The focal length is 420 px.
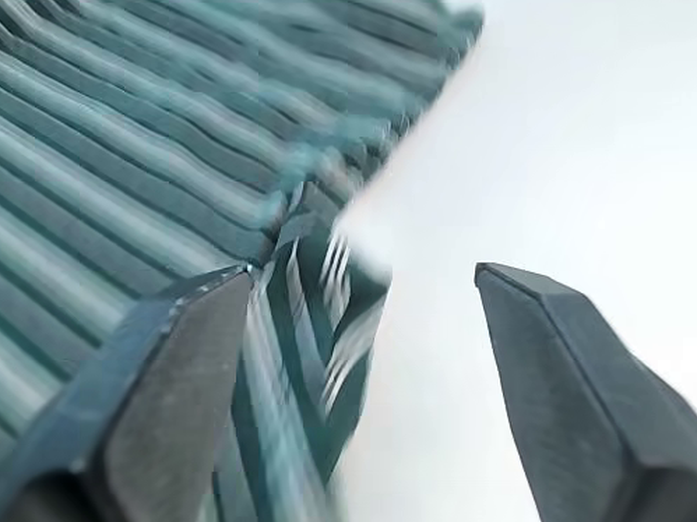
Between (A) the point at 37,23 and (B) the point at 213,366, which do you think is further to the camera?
(A) the point at 37,23

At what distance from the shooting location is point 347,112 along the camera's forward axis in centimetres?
26.5

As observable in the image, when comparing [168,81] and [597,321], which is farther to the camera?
[168,81]

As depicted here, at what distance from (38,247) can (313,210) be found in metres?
0.13

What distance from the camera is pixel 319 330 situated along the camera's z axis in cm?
17.5

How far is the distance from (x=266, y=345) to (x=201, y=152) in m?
0.13

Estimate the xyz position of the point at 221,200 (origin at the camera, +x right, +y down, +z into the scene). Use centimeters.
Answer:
(-6.7, -3.2, 22.3)

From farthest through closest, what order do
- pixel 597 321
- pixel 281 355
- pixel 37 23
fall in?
pixel 37 23
pixel 281 355
pixel 597 321

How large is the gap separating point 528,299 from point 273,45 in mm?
290

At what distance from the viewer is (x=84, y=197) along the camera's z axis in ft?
0.74

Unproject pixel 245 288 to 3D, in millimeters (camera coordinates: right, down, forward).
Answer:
(-24, 6, 97)

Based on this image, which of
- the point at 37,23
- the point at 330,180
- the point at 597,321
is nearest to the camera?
the point at 597,321

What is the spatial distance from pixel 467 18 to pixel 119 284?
30.4cm

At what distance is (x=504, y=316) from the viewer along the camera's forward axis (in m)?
0.08

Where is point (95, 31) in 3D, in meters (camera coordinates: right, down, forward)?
(-0.181, -0.165, 0.309)

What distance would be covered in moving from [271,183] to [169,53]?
14.5cm

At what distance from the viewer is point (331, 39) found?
1.003ft

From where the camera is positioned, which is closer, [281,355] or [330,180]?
[281,355]

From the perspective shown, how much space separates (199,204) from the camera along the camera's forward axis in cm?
22.3

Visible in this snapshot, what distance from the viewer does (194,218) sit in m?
0.22

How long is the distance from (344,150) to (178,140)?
9.7 centimetres

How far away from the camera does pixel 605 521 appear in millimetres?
56

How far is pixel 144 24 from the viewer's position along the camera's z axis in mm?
314
